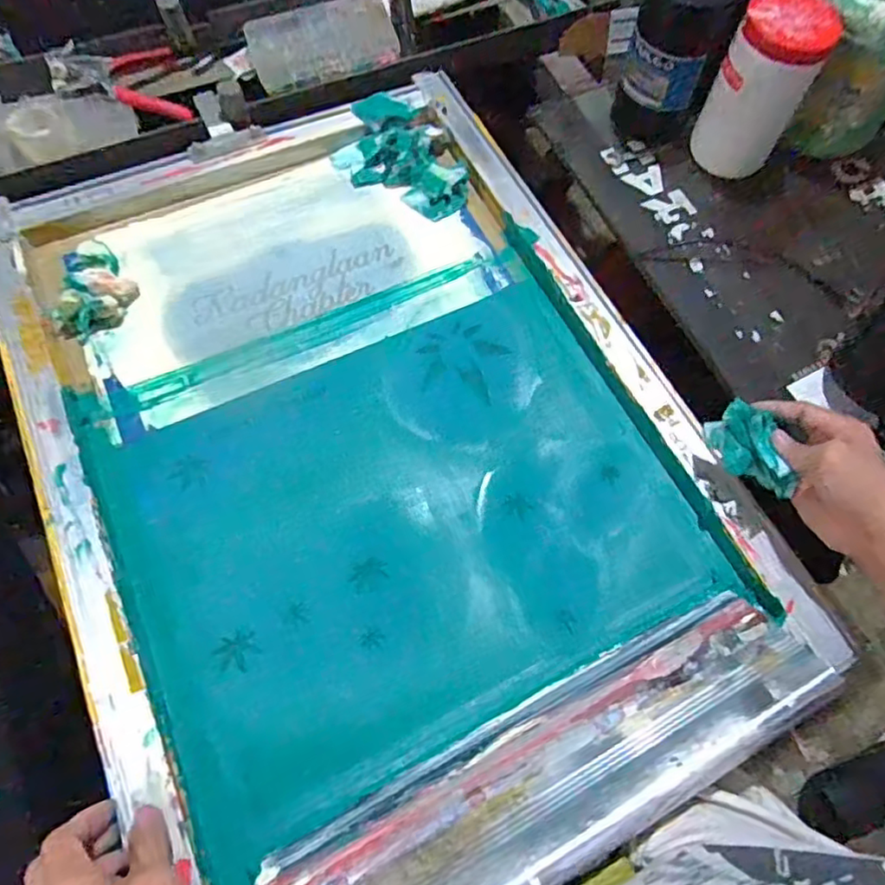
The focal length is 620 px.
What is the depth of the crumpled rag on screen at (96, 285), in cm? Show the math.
Edge pixels: (85, 242), (85, 342)
Real size ≈ 9.6 cm
Size in pixels = 342 - 242 = 100 px
Depth = focal length * real size / size in pixels = 620 * 9.6 / 100 = 59.5 cm
